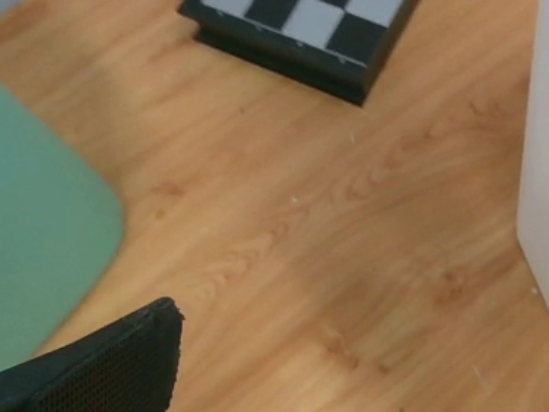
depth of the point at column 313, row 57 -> approx. 46.6 centimeters
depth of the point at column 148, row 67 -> approx. 54.2 centimeters
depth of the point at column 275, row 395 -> approx. 42.6 centimeters
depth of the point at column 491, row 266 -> approx. 41.9 centimeters
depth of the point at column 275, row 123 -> approx. 49.7 centimeters
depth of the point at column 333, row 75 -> approx. 46.2 centimeters
